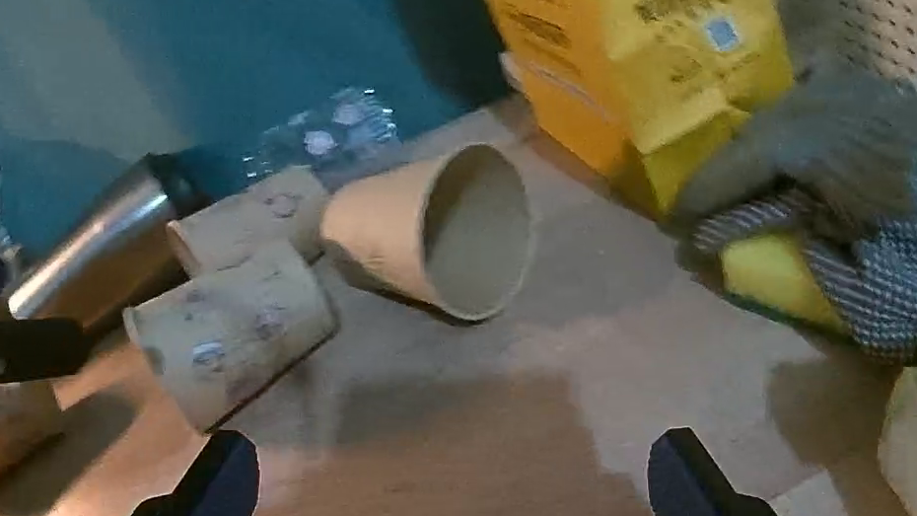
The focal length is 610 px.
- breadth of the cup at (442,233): 8.9 cm.
